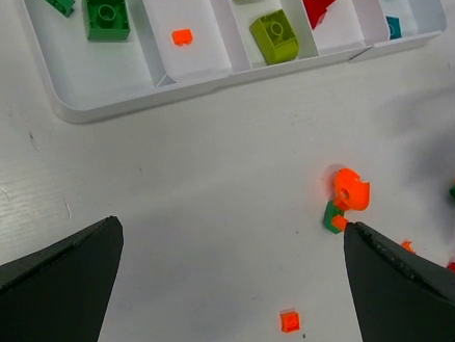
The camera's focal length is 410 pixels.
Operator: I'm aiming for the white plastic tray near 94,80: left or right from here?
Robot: Confirmed: left.
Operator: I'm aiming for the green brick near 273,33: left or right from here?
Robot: Confirmed: right.
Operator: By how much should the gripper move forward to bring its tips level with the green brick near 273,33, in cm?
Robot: I'd say 27.4 cm.
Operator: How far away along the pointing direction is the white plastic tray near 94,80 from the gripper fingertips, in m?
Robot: Estimated 0.191 m.
